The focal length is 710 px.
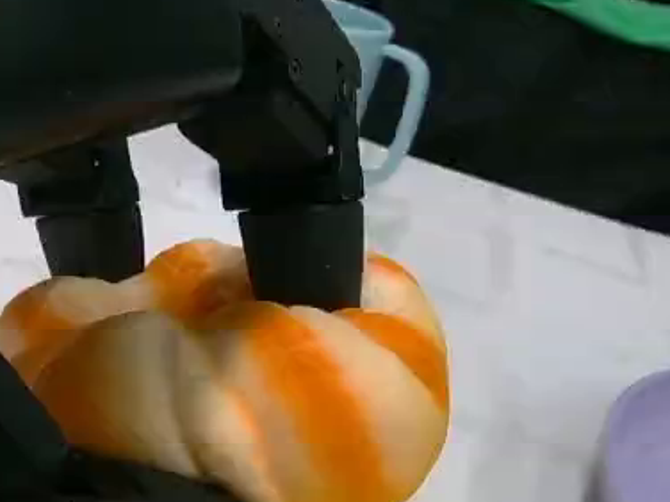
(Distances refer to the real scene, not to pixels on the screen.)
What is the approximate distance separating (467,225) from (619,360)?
124mm

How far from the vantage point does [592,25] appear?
0.60 meters

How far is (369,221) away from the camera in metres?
0.39

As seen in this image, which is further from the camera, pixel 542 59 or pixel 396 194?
pixel 542 59

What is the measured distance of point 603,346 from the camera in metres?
0.34

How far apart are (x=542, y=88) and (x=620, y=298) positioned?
10.10 inches

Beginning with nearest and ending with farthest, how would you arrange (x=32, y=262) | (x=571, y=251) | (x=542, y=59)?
(x=32, y=262)
(x=571, y=251)
(x=542, y=59)

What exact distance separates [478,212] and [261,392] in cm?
35.8

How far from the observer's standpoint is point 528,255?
0.41 meters

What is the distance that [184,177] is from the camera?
0.38 m

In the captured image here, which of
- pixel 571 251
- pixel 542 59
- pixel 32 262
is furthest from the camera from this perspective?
pixel 542 59

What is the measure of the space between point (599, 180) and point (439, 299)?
31.7cm

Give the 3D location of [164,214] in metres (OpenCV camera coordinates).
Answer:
(-0.084, -0.018, 0.340)

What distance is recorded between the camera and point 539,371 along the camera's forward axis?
0.31 meters

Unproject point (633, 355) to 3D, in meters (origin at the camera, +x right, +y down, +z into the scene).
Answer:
(0.139, 0.049, 0.344)

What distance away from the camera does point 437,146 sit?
1.919ft

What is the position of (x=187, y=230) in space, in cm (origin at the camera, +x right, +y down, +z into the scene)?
(-7.1, -1.0, 33.3)

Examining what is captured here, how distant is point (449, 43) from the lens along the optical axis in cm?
58.2

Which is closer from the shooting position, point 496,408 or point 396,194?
point 496,408

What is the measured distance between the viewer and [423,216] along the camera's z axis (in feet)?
1.39

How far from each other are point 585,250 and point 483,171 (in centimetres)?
16.7

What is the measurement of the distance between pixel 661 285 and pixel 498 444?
21.6cm
